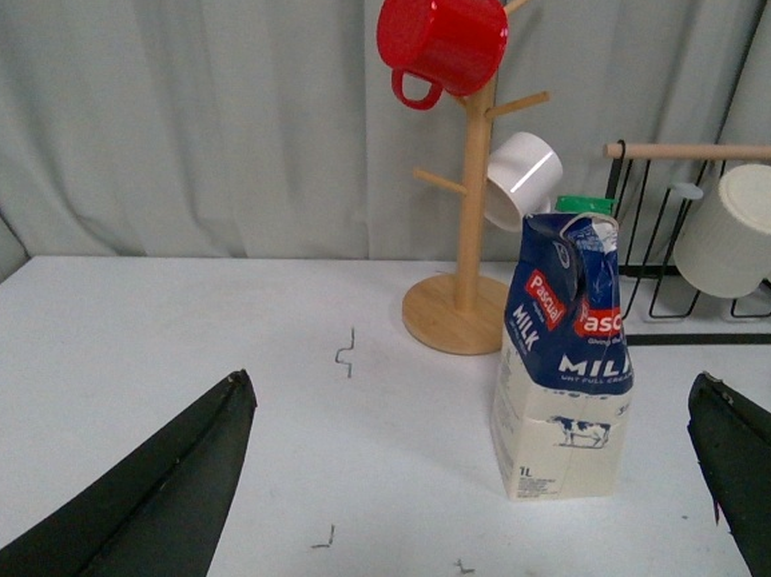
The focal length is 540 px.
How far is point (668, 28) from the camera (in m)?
0.480
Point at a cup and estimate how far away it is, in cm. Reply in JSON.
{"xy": [441, 32], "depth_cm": 34.3}
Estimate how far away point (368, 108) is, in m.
0.503
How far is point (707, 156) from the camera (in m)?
0.474
